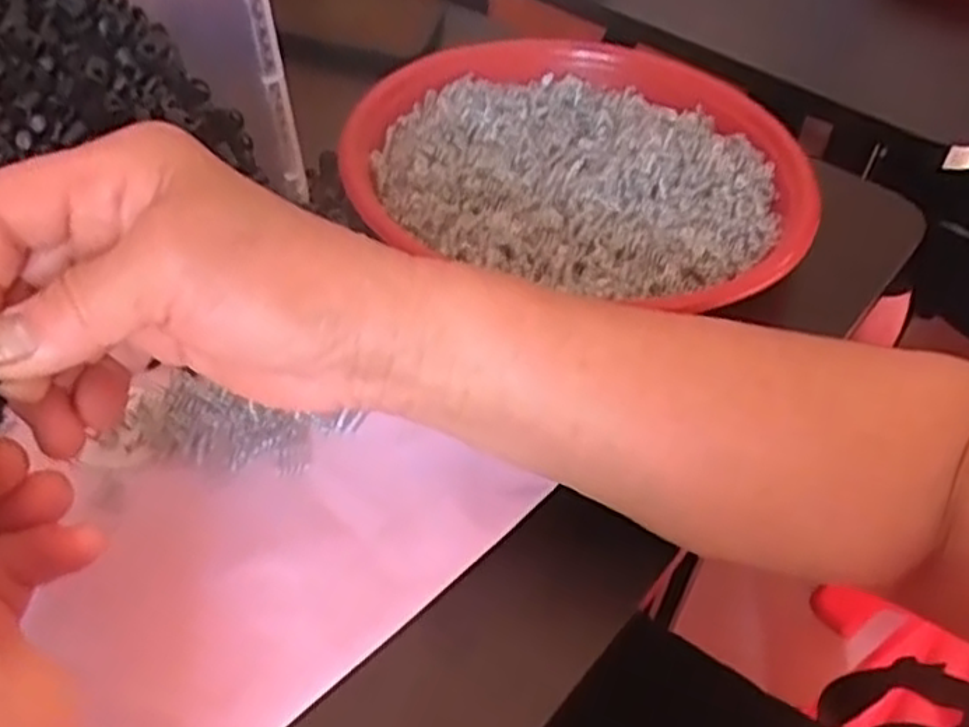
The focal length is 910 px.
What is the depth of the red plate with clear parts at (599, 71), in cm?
47.3
